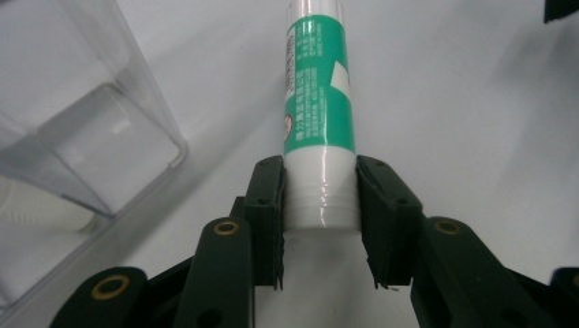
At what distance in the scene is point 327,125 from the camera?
3.45 inches

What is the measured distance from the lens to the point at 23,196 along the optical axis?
0.085m

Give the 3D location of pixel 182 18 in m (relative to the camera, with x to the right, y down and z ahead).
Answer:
(-0.060, -0.082, 0.165)

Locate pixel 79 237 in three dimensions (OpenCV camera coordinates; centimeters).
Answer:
(-8.3, 2.9, 11.6)

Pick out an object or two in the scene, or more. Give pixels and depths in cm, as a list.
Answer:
- tube (318, 103): 9.1 cm

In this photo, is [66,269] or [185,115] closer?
[66,269]

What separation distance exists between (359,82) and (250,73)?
0.058 m

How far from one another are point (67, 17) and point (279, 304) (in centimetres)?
18.2

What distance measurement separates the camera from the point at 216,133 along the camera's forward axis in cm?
13.9

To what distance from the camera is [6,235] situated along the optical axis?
113 mm

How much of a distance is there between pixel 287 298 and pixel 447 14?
19.1 cm

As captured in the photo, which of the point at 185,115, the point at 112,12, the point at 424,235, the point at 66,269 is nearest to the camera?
the point at 424,235

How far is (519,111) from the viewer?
0.526ft

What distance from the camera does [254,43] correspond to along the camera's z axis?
0.163m

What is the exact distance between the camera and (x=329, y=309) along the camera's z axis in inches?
4.50

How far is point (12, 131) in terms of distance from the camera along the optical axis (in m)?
0.130

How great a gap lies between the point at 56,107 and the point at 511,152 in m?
0.222

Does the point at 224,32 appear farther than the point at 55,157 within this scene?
Yes
